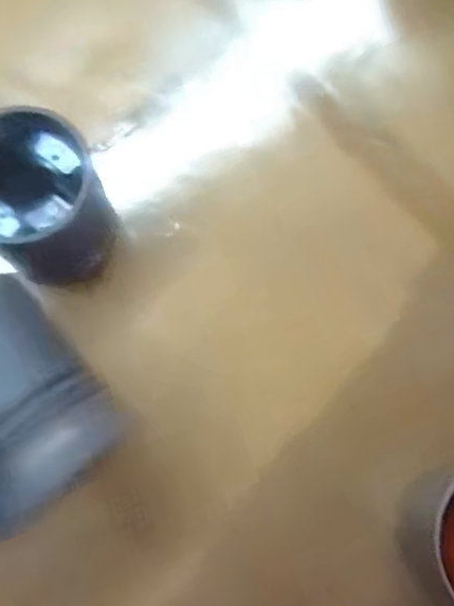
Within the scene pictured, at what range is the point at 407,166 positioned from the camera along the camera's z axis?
1.944ft

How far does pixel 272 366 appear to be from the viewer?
21.79 inches

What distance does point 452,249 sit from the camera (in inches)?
22.55

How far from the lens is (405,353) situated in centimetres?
57.8

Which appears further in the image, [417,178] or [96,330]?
[417,178]

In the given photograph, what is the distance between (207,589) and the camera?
1.558 feet

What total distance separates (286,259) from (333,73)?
0.562 ft

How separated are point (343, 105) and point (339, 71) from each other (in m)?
0.030

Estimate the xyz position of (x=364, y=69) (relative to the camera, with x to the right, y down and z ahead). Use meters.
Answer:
(0.123, -0.209, 0.590)

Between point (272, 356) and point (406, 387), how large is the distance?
0.389 ft

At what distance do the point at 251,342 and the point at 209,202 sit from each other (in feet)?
0.414

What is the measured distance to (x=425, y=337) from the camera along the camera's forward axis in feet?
1.877

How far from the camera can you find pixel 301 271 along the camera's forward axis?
0.586 m

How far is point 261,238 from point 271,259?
2.0cm

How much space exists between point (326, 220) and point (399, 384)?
6.00 inches

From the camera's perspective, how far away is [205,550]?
0.484 metres

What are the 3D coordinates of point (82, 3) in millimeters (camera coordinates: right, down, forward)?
(-130, -269, 590)

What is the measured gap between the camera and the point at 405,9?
584mm

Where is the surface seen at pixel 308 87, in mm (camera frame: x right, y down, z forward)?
(73, -193, 592)
